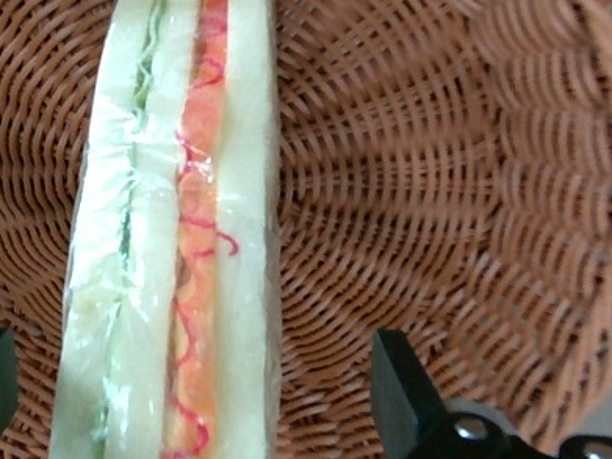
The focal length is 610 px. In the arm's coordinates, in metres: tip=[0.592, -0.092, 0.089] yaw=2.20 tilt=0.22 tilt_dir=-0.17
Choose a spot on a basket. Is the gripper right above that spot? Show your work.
Basket: pixel (490, 121)
Spot straight below the gripper: (198, 337)
Error right in the image ~ 0.087 m
Error up in the image ~ 0.042 m
Image right, in the arm's axes = (cos(yaw), sin(yaw)) = (cos(2.20), sin(2.20)) = (-0.589, 0.808)
Image up, in the arm's axes = (-sin(yaw), cos(yaw)) = (-0.808, -0.589)
Move = error right * image right + error up * image up = 0.087 * (-0.589, 0.808) + 0.042 * (-0.808, -0.589) = (-0.085, 0.046) m
Goal = tip + move = (0.592, -0.092) + (-0.085, 0.046) = (0.507, -0.046) m
Length of the move = sqrt((-0.085)**2 + 0.046**2) = 0.097 m
Lined up (within 0.02 m)? 0.097 >= 0.02, so no
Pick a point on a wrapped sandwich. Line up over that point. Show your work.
Wrapped sandwich: pixel (176, 276)
Spot straight below the gripper: (198, 337)
Error right in the image ~ -0.002 m
Error up in the image ~ 0.024 m
Image right, in the arm's axes = (cos(yaw), sin(yaw)) = (cos(2.20), sin(2.20)) = (-0.589, 0.808)
Image up, in the arm's axes = (-sin(yaw), cos(yaw)) = (-0.808, -0.589)
Move = error right * image right + error up * image up = -0.002 * (-0.589, 0.808) + 0.024 * (-0.808, -0.589) = (-0.018, -0.016) m
Goal = tip + move = (0.592, -0.092) + (-0.018, -0.016) = (0.574, -0.108) m
Length of the move = sqrt((-0.018)**2 + (-0.016)**2) = 0.024 m
Lined up before moving (within 0.02 m)? 0.024 >= 0.02, so no
